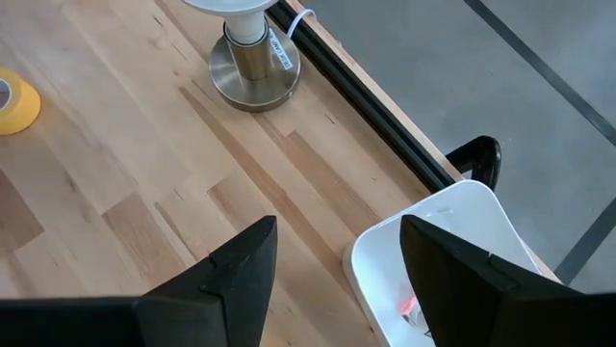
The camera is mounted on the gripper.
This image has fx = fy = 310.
Operator: How far sideways must you move the gripper to be aligned with the yellow roll? Use centimetres. Just the number. Positive means right.
Robot: -29.5
Operator: What is the depth gap between the gripper fingertips and the yellow roll, along the approach direction only? Use centimetres. Just the number.
Robot: 20.8
Operator: In the wrist cam view, is the yellow roll up or down from where the gripper points, and by how much? Use centimetres. Just the number. Use signs: + is down.
Robot: -1.9
